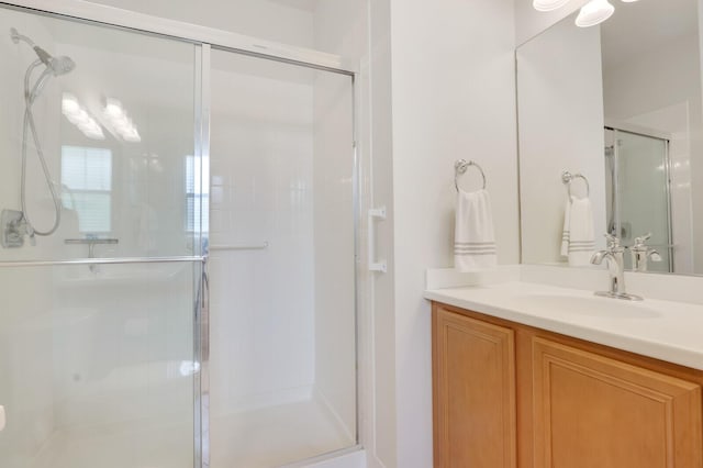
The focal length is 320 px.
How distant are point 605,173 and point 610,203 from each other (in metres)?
0.13

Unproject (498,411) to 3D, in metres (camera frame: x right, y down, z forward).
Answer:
(0.49, 0.59, 1.06)

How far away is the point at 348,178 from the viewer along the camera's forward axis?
176 cm

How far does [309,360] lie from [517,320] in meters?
1.69

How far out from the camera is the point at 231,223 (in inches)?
83.6

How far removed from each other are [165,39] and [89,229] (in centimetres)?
105

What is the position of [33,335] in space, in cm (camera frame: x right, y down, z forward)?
(-161, 51, 161)

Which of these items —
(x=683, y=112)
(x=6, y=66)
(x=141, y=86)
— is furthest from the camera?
(x=141, y=86)

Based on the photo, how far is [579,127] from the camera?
1.46 metres

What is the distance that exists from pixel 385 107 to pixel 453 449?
1442 mm

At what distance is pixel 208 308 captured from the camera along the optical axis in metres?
1.51

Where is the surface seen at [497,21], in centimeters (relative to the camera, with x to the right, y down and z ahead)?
(74, -108, 162)

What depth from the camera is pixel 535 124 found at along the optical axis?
161 cm

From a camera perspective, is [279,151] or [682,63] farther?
[279,151]

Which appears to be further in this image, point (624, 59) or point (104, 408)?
point (104, 408)

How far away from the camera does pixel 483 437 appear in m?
1.12

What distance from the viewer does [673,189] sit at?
1141 millimetres

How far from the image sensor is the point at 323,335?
2.17 meters

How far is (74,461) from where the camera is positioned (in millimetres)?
1561

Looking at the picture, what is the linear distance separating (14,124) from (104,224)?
1.84 feet

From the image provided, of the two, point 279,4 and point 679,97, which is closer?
point 679,97

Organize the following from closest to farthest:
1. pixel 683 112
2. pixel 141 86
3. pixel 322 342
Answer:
pixel 683 112 < pixel 141 86 < pixel 322 342

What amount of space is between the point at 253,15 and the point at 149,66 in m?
0.87
